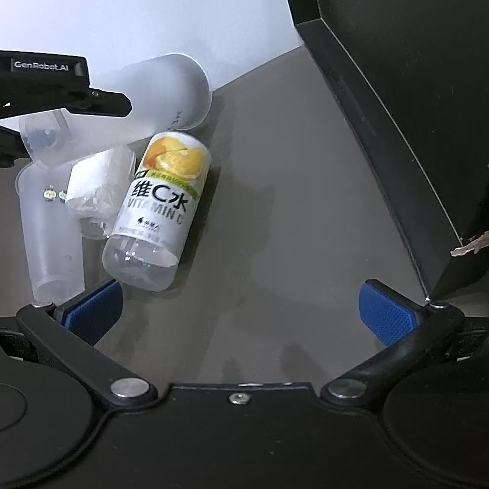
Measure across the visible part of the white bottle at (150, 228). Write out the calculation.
Physical span ≈ 12.8 cm
Edge pixels: (132, 285), (182, 133)
Apparent span = √((182 − 132)² + (285 − 133)²) = 160 px
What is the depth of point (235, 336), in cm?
24.0
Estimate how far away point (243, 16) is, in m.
0.39
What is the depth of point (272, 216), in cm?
28.4
